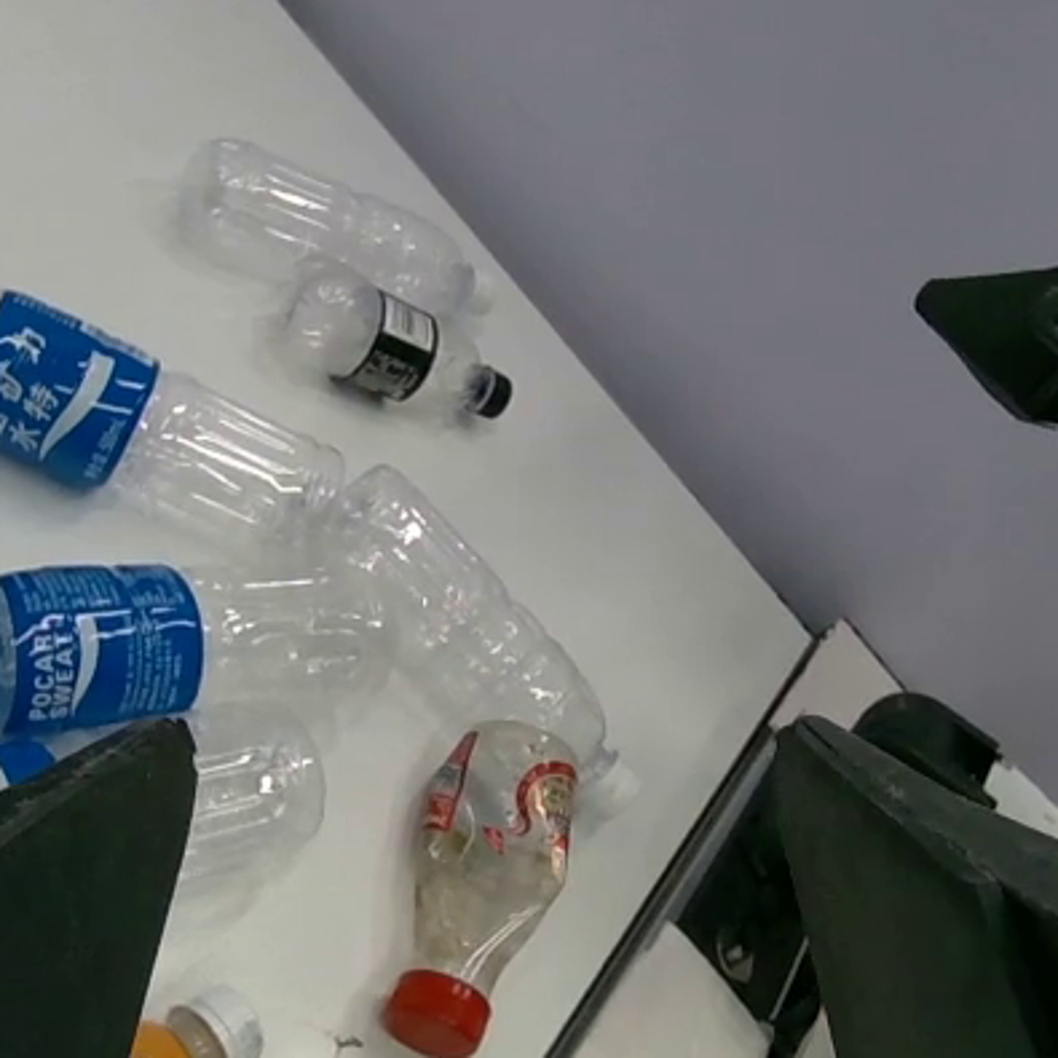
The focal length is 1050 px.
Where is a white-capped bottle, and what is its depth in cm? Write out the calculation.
Pixel: (62, 397)
Opposite edges: (51, 476), (118, 342)
Span in the image = √((118 - 51)² + (476 - 342)²) = 150 px
True span ≈ 6.3 cm
Distance from the camera = focal length × true span / span in the image = 1050 × 6.3 / 150 = 44.1 cm
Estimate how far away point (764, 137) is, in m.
0.76
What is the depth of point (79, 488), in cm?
45.2
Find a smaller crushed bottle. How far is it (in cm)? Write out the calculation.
Pixel: (502, 799)
Opposite edges: (416, 879), (551, 904)
Span in the image = √((551 - 416)² + (904 - 879)²) = 137 px
True span ≈ 5.9 cm
Distance from the camera = focal length × true span / span in the image = 1050 × 5.9 / 137 = 45.2 cm
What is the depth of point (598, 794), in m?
0.52
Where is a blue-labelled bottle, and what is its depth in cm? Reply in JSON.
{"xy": [62, 646], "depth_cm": 35.4}
